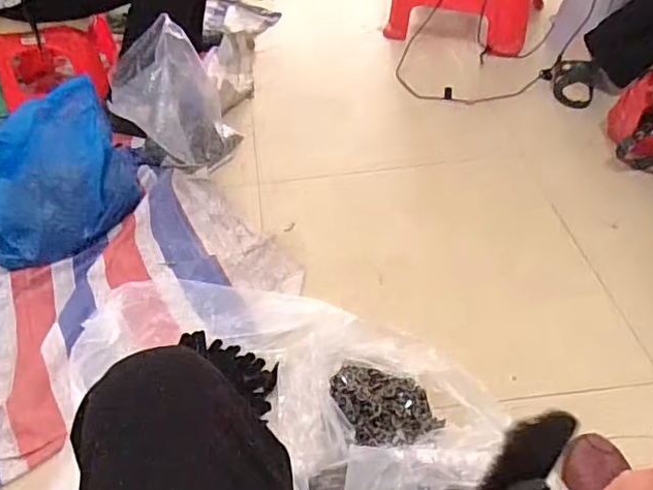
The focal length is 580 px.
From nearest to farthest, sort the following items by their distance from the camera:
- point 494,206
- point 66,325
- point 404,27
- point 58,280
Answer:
point 66,325, point 58,280, point 494,206, point 404,27

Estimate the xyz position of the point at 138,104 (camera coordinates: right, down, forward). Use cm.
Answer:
(-42.1, -31.4, 127.5)

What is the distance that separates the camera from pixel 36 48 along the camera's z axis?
4.758 feet

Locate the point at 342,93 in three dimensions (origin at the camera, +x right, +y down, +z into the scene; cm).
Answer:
(4.2, -41.3, 158.9)

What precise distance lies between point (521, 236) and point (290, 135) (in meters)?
0.608

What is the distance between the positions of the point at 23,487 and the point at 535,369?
0.865m

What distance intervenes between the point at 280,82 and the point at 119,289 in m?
0.876

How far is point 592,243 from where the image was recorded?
3.794 feet

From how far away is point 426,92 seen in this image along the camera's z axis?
5.530ft

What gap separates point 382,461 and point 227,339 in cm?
39.8

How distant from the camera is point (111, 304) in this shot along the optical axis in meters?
1.021

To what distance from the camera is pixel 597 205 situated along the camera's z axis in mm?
1211

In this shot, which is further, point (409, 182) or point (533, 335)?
point (409, 182)

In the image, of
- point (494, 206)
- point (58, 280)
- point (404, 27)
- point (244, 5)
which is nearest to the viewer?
point (58, 280)

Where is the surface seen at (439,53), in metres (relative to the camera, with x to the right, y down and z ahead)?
(0.336, -0.574, 1.767)

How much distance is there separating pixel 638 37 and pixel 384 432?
47.87 inches

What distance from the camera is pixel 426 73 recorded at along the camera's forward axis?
175.4cm

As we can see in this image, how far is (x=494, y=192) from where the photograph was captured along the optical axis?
128.0 centimetres

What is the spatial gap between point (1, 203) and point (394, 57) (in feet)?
3.961

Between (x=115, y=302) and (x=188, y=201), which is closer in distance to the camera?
(x=115, y=302)

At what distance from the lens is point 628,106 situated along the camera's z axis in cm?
135.8

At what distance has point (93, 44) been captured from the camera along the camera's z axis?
1.524 metres

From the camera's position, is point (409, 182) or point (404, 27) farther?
point (404, 27)
